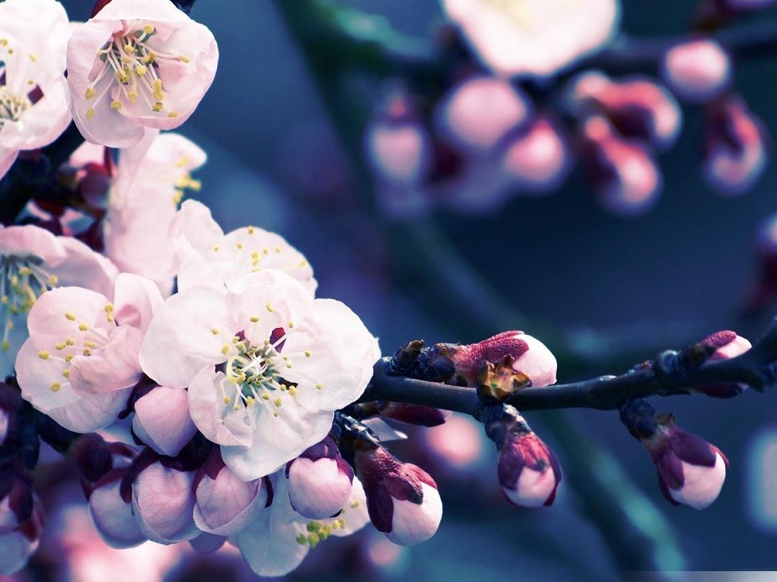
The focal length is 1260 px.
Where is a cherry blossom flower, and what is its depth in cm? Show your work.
Location: (260, 364)
Opposite edges: (145, 340), (365, 386)
Span in the image = √((365 - 145)² + (386 - 340)²) = 225 px
Physical span ≈ 2.5 cm
Depth = focal length × physical span / span in the image = 1260 × 2.5 / 225 = 14.0 cm
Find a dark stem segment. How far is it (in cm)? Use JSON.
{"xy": [643, 373], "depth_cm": 13.3}
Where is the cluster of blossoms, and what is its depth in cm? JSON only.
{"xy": [141, 304], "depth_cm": 14.1}
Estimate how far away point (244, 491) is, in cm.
13.5
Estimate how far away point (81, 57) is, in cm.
13.6
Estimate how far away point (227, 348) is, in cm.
13.8
